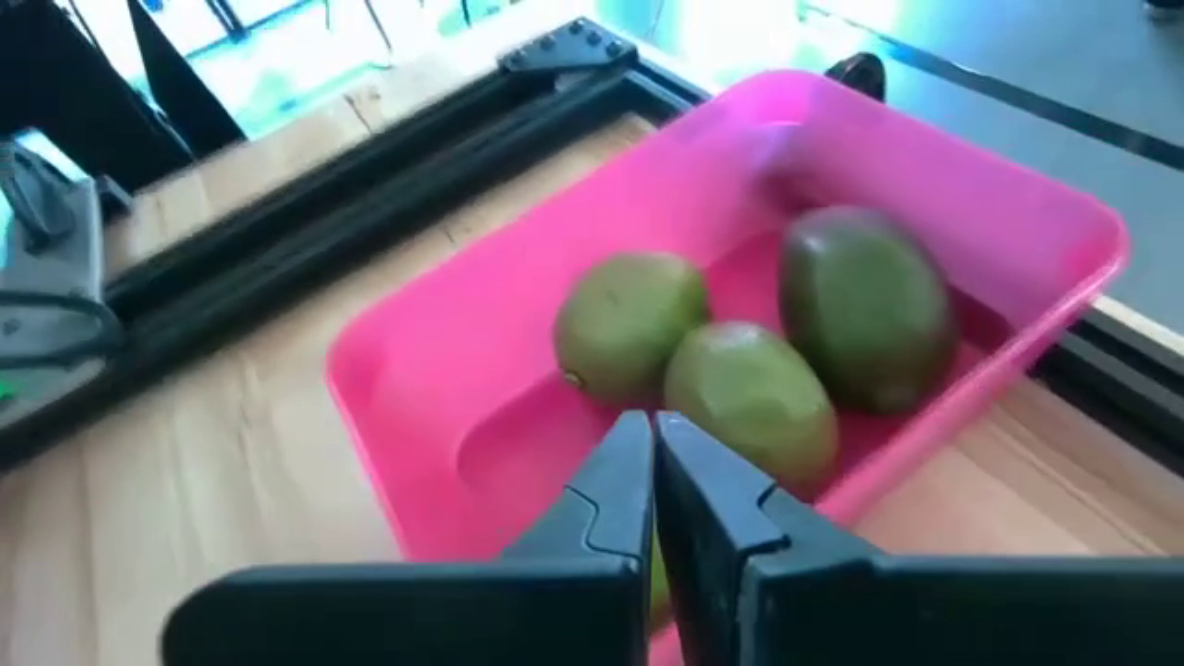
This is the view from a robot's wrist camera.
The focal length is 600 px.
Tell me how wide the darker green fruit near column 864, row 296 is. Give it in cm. 4.4 cm
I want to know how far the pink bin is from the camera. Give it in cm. It's about 22.0 cm away.
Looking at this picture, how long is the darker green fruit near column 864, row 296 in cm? Roughly 6.4 cm.
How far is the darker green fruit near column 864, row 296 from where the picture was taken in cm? Depth: 16.3 cm.
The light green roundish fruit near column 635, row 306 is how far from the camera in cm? Roughly 19.3 cm from the viewpoint.
